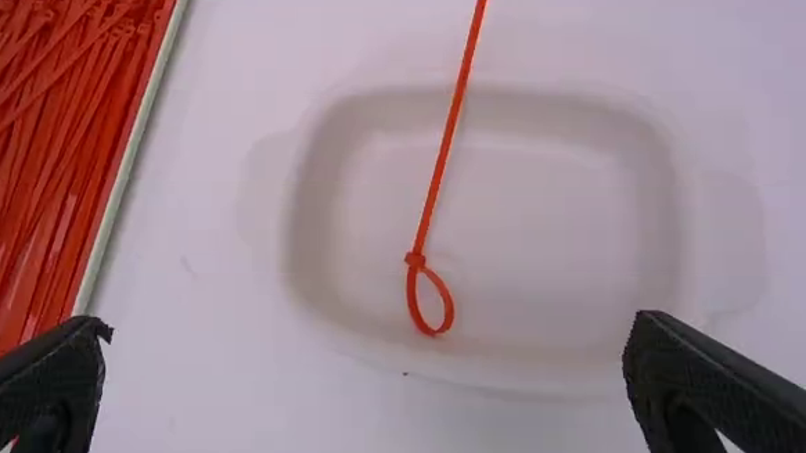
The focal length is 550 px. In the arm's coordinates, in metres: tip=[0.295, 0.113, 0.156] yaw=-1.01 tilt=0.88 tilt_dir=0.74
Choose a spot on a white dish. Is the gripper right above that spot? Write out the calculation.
White dish: pixel (641, 223)
Where the gripper would land: (447, 366)
Error right in the picture ≈ 0.098 m
Error up in the picture ≈ 0.065 m
Picture right, in the arm's axes = (cos(yaw), sin(yaw)) = (cos(-1.01), sin(-1.01)) = (0.532, -0.847)
Picture up, in the arm's axes = (-sin(yaw), cos(yaw)) = (0.847, 0.532)
Move = error right × picture right + error up × picture up = 0.098 × (0.532, -0.847) + 0.065 × (0.847, 0.532) = (0.107, -0.048) m
Goal = tip + move = (0.295, 0.113) + (0.107, -0.048) = (0.402, 0.065) m
Distance to move = √(0.107² + (-0.048)²) = 0.117 m
Lined up (within 0.02 m)? 0.117 ≥ 0.02, so no
